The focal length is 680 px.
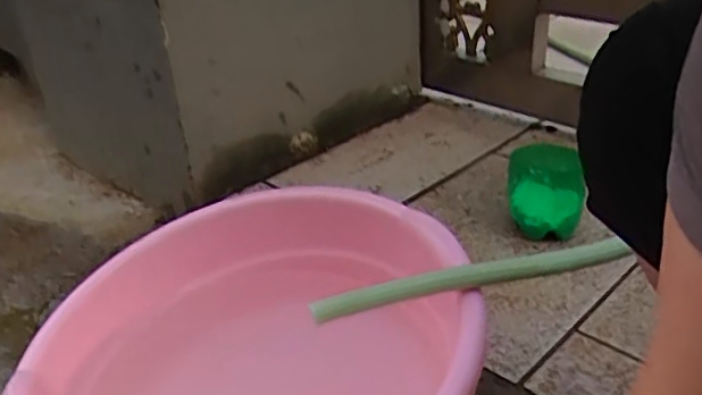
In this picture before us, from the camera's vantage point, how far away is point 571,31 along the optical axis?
1.378 m

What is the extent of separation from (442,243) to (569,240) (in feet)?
0.995

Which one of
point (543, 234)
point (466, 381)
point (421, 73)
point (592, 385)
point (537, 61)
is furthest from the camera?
point (421, 73)

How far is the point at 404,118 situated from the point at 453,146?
0.553 feet

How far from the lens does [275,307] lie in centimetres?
80.5

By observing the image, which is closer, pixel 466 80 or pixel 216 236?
pixel 216 236

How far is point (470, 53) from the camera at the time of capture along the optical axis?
1235 millimetres

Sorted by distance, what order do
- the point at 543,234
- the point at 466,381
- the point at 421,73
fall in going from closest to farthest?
the point at 466,381 < the point at 543,234 < the point at 421,73

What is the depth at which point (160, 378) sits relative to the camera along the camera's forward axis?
30.30 inches

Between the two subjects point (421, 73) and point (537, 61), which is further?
point (421, 73)

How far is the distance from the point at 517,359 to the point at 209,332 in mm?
350

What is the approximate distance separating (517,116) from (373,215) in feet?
2.061

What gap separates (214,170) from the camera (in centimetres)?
103.0

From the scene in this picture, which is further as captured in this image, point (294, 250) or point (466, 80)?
point (466, 80)

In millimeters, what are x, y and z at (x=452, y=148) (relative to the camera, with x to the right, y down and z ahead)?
(172, -84, 1149)

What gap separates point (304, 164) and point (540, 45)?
43.6cm

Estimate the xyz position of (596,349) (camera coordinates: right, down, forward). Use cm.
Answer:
(25.6, 15.8, 70.8)

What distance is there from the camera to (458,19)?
1219 mm

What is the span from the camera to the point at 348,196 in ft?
2.287

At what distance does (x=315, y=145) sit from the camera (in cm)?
117.3

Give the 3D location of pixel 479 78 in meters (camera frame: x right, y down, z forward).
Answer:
(0.242, -0.222, 1.271)

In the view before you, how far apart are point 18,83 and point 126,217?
5.616 feet

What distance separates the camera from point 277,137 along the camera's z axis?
43.45 inches
